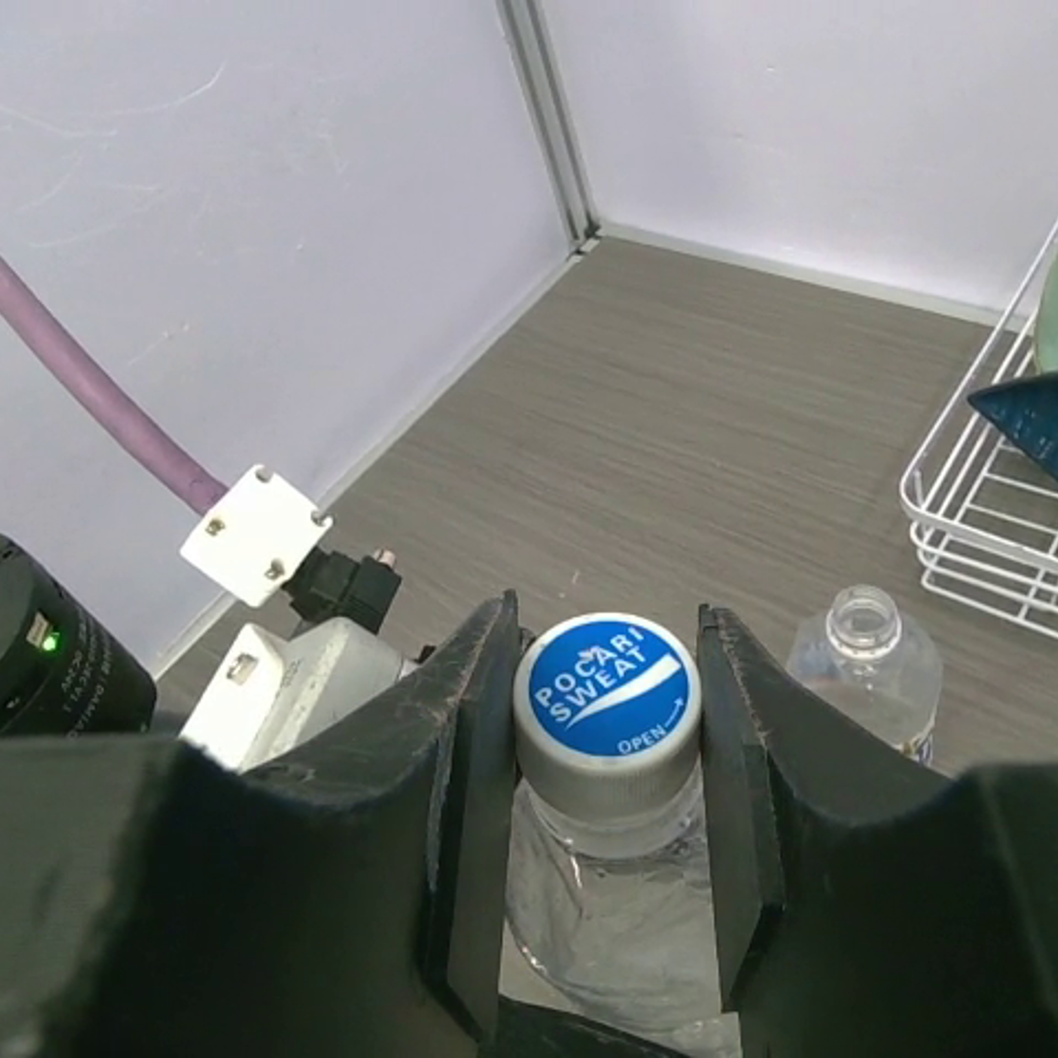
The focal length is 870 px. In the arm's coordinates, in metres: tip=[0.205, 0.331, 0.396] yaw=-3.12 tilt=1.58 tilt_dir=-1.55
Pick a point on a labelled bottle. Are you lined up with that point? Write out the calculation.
Labelled bottle: at (867, 664)
Where the gripper would land if it went straight down: (797, 1038)
Gap right in the image ≈ 0.056 m
Gap up in the image ≈ 0.107 m
Image right, in the arm's axes = (cos(yaw), sin(yaw)) = (cos(-3.12), sin(-3.12)) = (-1.000, -0.022)
Image up, in the arm's axes = (-sin(yaw), cos(yaw)) = (0.022, -1.000)
Move = gap right × image right + gap up × image up = 0.056 × (-1.000, -0.022) + 0.107 × (0.022, -1.000) = (-0.054, -0.108) m
Goal = tip + move = (0.205, 0.331) + (-0.054, -0.108) = (0.151, 0.223) m
Length of the move = √((-0.054)² + (-0.108)²) = 0.121 m
Lined up (within 0.02 m)? 0.121 ≥ 0.02, so no
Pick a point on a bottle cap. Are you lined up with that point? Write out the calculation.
Bottle cap: at (607, 691)
Where the gripper would land if it went straight down: (797, 1038)
Gap right in the image ≈ 0.003 m
Gap up in the image ≈ -0.019 m (as if seen from straight overhead; perspective puts the point's pixel above the landing spot)
Image right, in the arm's axes = (cos(yaw), sin(yaw)) = (cos(-3.12), sin(-3.12)) = (-1.000, -0.022)
Image up, in the arm's axes = (-sin(yaw), cos(yaw)) = (0.022, -1.000)
Move = gap right × image right + gap up × image up = 0.003 × (-1.000, -0.022) + (-0.019) × (0.022, -1.000) = (-0.003, 0.019) m
Goal = tip + move = (0.205, 0.331) + (-0.003, 0.019) = (0.202, 0.350) m
Length of the move = √((-0.003)² + 0.019²) = 0.019 m
Lined up (within 0.02 m)? 0.019 < 0.02, so yes
